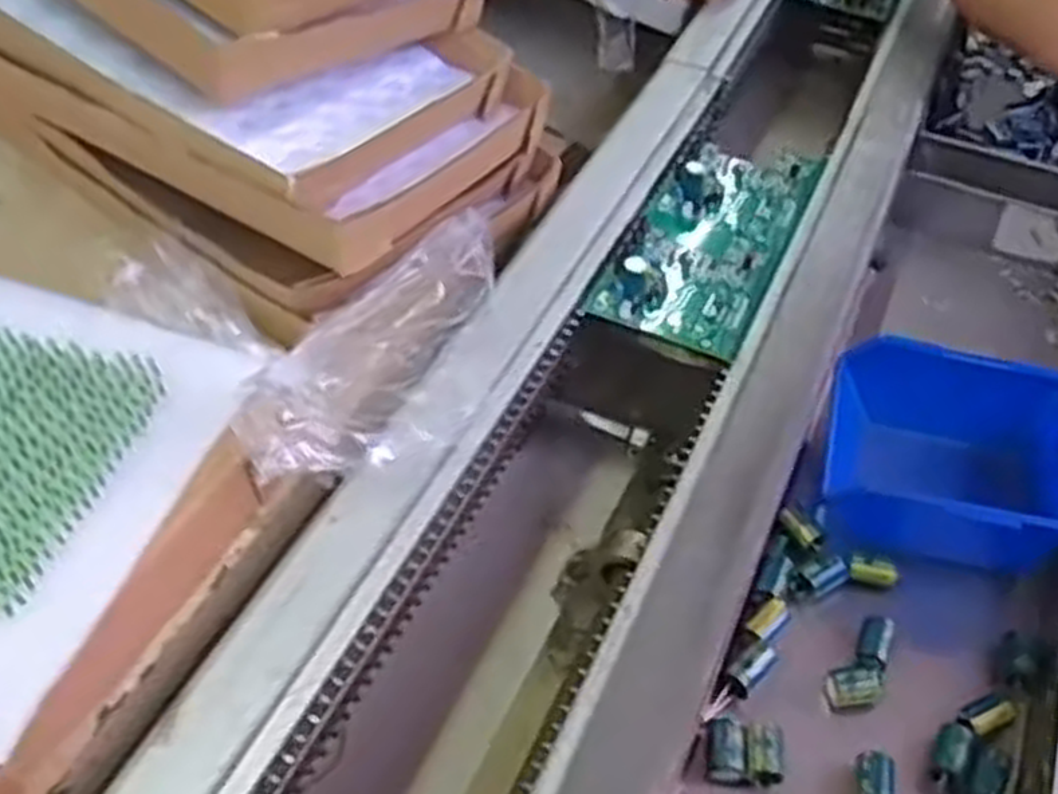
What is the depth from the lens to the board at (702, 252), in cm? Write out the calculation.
Edges: (789, 153), (693, 353)
Actual size parallel to the image plane ≈ 14.4 cm
Size in the image = √((789 − 693)² + (353 − 153)²) = 222 px
Focal length ≈ 1040 px
Distance from the camera = focal length × actual size ÷ size in the image = 1040 × 14.4 ÷ 222 = 67.5 cm
